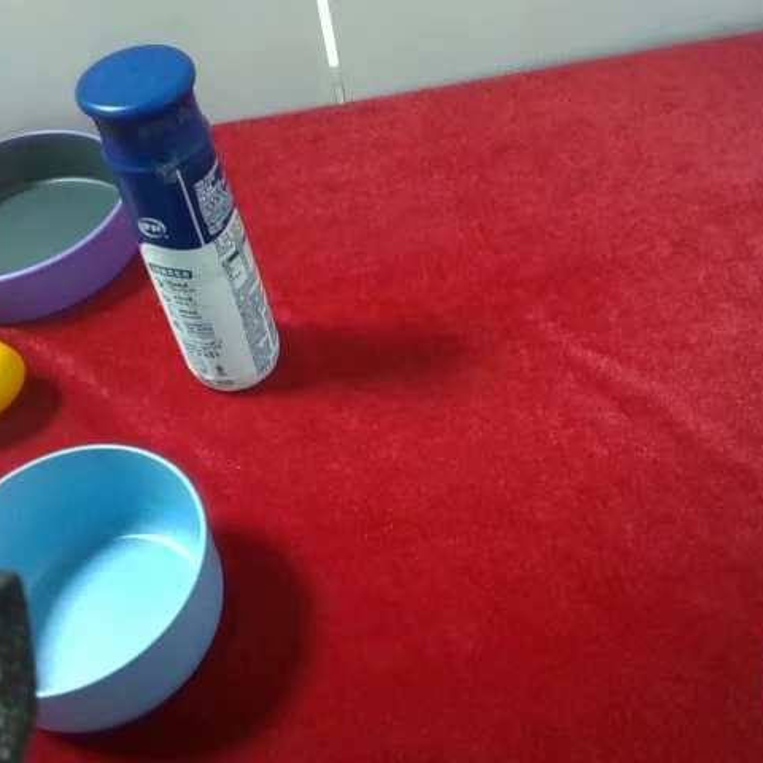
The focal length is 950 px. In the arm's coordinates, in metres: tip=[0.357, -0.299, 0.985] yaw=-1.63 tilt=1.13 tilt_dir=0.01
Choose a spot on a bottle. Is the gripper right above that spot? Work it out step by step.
Bottle: pixel (185, 224)
Going straight down, the gripper lands: below the picture
Gap right in the picture ~ -0.103 m
Gap up in the picture ~ 0.278 m
Picture right, in the arm's axes = (cos(yaw), sin(yaw)) = (cos(-1.63), sin(-1.63)) = (-0.059, -0.998)
Picture up, in the arm's axes = (-sin(yaw), cos(yaw)) = (0.998, -0.059)
Move = gap right * picture right + gap up * picture up = -0.103 * (-0.059, -0.998) + 0.278 * (0.998, -0.059) = (0.284, 0.086) m
Goal = tip + move = (0.357, -0.299) + (0.284, 0.086) = (0.641, -0.213) m
Length of the move = sqrt(0.284**2 + 0.086**2) = 0.297 m
Lined up (within 0.02 m)? 0.297 >= 0.02, so no
